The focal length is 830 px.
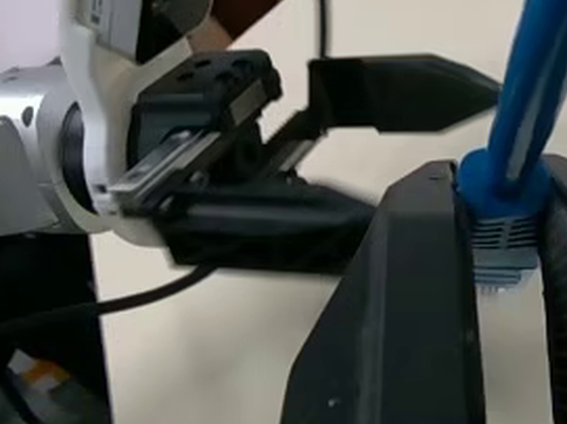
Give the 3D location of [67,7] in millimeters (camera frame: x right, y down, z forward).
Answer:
(-58, -56, 229)

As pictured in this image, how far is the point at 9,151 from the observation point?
0.29 m

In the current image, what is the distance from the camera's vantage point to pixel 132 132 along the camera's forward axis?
0.25 m

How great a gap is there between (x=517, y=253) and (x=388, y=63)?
186 mm

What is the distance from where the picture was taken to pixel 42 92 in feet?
0.93

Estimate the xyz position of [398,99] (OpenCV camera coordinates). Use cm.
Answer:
(4.0, -3.9, 28.0)

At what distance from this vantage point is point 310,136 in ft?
0.96

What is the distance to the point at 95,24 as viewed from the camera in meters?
0.23

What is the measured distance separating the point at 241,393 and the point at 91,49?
0.573 ft

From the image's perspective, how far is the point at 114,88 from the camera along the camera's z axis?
24.4cm

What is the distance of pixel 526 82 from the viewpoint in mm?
68

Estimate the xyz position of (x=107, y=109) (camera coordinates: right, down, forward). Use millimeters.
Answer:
(-50, -30, 245)

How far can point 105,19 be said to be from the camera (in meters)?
0.23

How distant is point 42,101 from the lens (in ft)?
0.92
